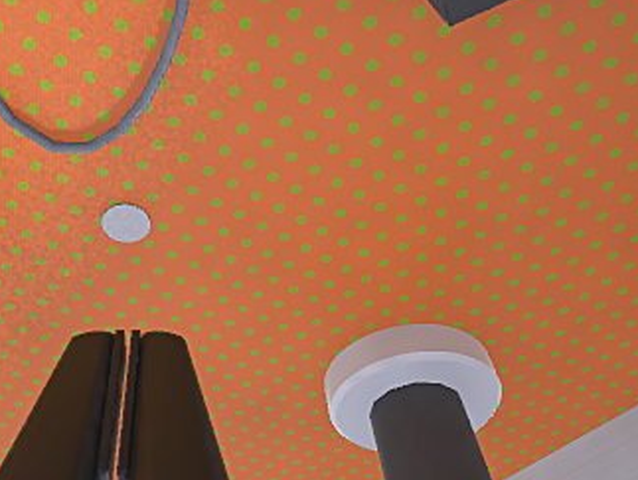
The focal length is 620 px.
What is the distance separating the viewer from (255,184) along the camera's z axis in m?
0.26

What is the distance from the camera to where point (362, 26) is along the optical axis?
8.78 inches

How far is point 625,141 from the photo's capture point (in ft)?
0.91

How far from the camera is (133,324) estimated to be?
12.32 inches

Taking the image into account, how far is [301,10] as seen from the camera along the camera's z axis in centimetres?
21.5

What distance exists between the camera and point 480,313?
1.117 ft

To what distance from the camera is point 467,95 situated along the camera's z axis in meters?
0.25

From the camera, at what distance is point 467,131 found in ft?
0.86
